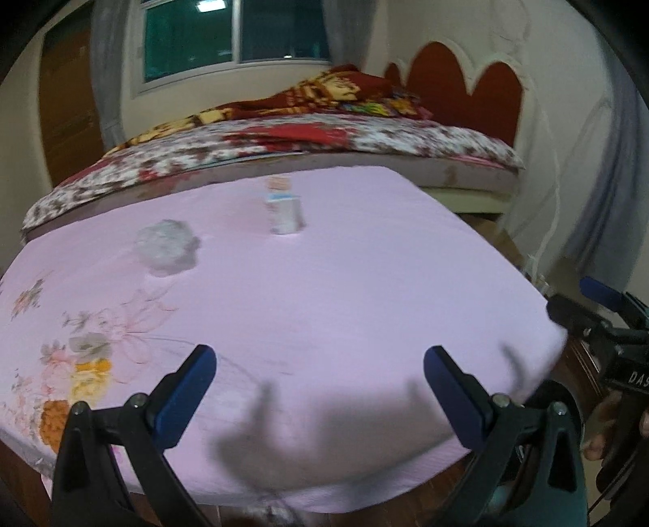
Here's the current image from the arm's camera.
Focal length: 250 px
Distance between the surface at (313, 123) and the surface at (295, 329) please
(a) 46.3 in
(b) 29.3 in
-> b
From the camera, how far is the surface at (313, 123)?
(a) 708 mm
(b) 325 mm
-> a
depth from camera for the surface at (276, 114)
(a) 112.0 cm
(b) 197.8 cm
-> a
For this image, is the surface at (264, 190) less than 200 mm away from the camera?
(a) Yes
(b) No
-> b
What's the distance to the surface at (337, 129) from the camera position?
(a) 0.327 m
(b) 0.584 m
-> b
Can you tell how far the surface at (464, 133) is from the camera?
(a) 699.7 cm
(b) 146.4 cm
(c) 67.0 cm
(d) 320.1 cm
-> c
